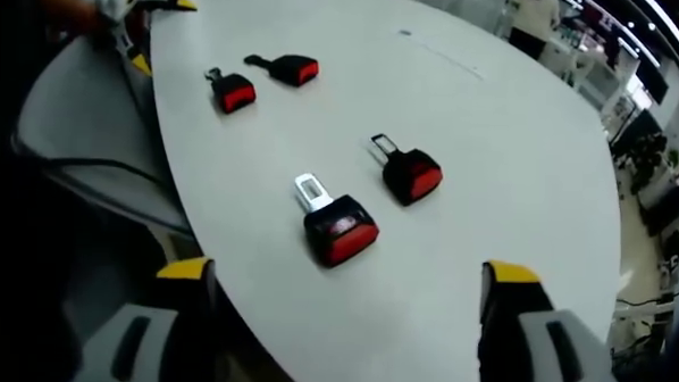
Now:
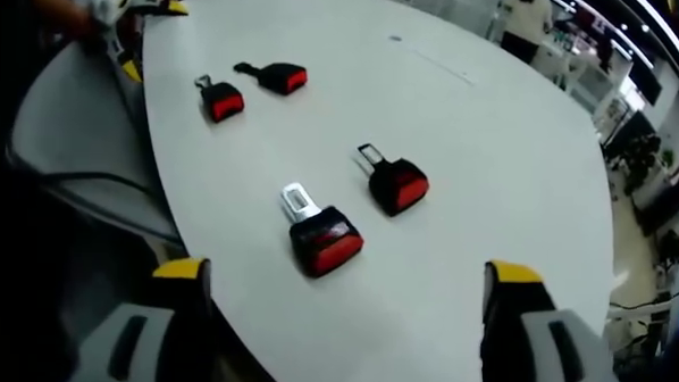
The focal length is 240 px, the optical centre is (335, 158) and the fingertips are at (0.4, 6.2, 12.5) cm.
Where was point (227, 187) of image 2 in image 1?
[239, 177]
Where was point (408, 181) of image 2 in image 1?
[422, 171]
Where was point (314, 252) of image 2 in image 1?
[329, 242]
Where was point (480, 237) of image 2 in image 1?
[489, 231]
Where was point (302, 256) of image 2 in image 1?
[316, 246]
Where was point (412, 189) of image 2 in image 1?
[426, 179]
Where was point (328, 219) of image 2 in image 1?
[343, 208]
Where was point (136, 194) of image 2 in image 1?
[144, 183]
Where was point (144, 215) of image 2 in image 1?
[153, 205]
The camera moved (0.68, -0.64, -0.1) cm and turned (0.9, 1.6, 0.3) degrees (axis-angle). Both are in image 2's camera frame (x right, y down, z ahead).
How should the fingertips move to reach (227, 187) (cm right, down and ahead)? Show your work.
In image 1: (239, 177)
Lens distortion: small
Without the rotation = (239, 177) rotated by (-0.9, -1.6, -0.3) degrees = (231, 182)
Shift in y = 182 - 187 = -5 px, too small to triangulate
Depth ~ 23.6 cm
Right of the camera ~ -11.5 cm
Down from the camera ~ 3.0 cm
Offset = (right, down, depth) - fingertips = (-11.5, 3.0, 23.6) - (0.4, 6.2, 12.5) = (-11.9, -3.2, 11.1) cm
Would the fingertips close on that exact spot? no
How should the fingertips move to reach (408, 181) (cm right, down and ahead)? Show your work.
In image 1: (422, 171)
Lens distortion: small
Without the rotation = (422, 171) rotated by (-0.9, -1.6, -0.3) degrees = (415, 174)
Shift in x = 415 - 408 = 7 px, too small to triangulate
Depth ~ 22.2 cm
Right of the camera ~ 7.0 cm
Down from the camera ~ 2.2 cm
Offset = (right, down, depth) - fingertips = (7.0, 2.2, 22.2) - (0.4, 6.2, 12.5) = (6.6, -4.0, 9.7) cm
Would the fingertips close on that exact spot? no
